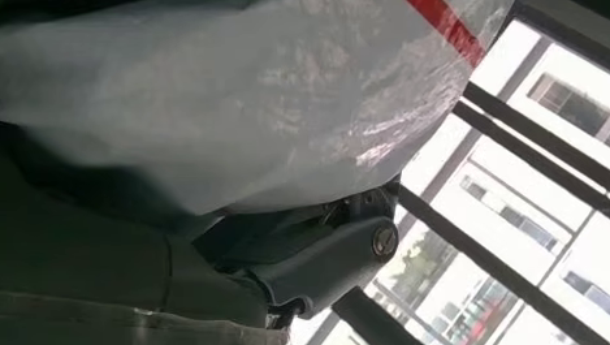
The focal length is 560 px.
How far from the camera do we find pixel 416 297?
2.291 metres

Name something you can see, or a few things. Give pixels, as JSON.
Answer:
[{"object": "package", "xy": [306, 86]}]

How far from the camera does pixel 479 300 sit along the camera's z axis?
7.287 feet

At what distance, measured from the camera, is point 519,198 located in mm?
2267

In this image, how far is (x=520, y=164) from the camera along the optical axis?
2300 millimetres

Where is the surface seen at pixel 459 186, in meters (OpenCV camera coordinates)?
(0.661, 0.059, 2.349)

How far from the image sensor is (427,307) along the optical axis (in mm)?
2271

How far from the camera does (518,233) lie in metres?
2.236

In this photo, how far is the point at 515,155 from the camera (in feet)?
7.582

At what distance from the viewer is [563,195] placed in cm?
221.7

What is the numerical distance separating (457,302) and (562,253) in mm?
460

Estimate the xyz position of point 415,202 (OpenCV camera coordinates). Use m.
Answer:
(0.481, 0.127, 2.404)
